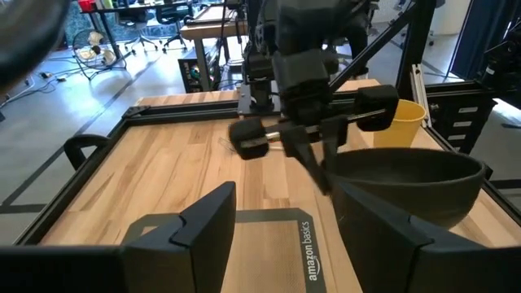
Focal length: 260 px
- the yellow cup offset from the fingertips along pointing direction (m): 0.331
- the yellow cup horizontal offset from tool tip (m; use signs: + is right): 0.218
